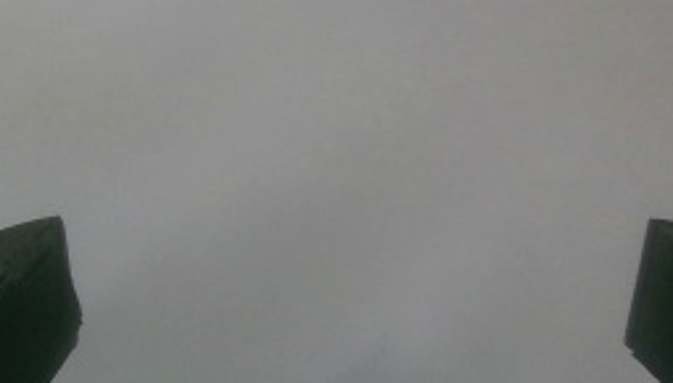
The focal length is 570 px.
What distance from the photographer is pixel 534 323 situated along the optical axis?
0.155 m

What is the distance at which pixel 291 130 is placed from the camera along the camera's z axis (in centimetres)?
21.2

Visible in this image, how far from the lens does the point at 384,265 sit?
17.1cm

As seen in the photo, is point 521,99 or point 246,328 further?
point 521,99

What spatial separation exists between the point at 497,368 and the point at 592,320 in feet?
0.095

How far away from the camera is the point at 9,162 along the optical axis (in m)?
0.217

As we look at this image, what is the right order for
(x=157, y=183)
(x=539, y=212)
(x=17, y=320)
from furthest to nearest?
(x=157, y=183) → (x=539, y=212) → (x=17, y=320)

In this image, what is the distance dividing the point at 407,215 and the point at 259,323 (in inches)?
2.24

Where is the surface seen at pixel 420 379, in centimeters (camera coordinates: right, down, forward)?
(2.1, 4.8, 14.9)

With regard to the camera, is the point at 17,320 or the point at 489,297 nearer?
the point at 17,320

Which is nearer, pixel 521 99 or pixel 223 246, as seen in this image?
pixel 223 246

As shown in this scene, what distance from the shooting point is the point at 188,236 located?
0.185 m

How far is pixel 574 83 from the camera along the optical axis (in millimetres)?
212

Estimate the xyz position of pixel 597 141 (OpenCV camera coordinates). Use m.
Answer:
(0.084, -0.016, 0.194)

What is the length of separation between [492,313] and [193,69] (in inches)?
6.19

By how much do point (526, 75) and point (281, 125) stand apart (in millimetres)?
92

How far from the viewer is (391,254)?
0.568 ft

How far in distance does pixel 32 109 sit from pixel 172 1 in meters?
0.088

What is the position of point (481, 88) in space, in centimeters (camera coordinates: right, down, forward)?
(5.2, -3.8, 21.5)

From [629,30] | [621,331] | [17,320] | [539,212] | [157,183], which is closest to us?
[17,320]

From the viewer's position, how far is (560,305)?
158 mm

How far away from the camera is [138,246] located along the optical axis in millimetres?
184

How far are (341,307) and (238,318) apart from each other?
0.030 m
